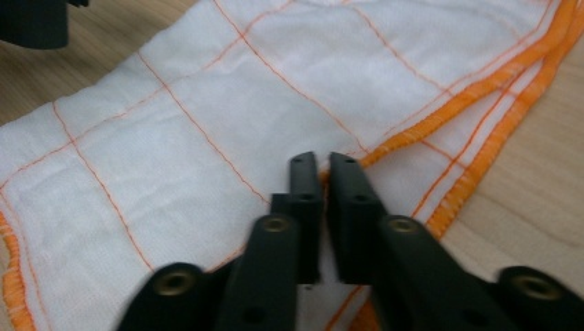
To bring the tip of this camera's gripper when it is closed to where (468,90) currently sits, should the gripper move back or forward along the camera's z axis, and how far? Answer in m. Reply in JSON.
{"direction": "forward", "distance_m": 0.022}

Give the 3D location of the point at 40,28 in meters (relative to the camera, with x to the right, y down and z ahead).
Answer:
(-0.083, -0.046, 0.099)

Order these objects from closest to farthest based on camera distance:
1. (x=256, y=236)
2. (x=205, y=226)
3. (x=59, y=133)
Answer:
1. (x=256, y=236)
2. (x=205, y=226)
3. (x=59, y=133)

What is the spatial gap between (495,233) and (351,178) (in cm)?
6.6

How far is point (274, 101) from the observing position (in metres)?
0.121

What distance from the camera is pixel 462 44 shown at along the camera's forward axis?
14.2 cm

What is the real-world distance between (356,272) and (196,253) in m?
0.050

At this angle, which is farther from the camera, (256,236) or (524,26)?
(524,26)

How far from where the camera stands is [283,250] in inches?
2.48

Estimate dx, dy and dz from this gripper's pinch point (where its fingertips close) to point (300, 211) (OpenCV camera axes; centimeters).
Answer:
(-0.6, 0.3, -3.6)

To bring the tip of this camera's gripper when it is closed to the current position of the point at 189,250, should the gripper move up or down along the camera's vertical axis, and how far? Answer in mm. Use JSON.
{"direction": "down", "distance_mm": 18}

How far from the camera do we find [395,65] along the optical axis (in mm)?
142

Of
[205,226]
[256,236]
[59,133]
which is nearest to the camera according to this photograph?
[256,236]

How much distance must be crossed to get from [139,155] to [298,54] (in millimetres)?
85

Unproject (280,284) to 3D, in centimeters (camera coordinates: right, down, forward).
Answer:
(-0.2, 2.2, 5.5)

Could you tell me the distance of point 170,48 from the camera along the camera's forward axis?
0.159 m

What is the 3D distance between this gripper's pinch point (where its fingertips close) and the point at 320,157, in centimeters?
1.3

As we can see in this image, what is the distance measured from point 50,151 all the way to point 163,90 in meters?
0.053

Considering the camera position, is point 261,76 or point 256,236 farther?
point 261,76

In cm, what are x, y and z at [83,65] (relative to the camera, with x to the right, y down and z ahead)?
(-11.5, -5.6, 16.4)

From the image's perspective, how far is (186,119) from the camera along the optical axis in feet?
0.401

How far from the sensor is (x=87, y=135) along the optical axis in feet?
0.409

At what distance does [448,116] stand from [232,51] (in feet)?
0.354

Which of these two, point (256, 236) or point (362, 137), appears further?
point (362, 137)

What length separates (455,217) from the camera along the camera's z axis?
112 mm

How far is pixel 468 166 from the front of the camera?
0.392ft

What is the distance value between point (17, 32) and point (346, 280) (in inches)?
5.10
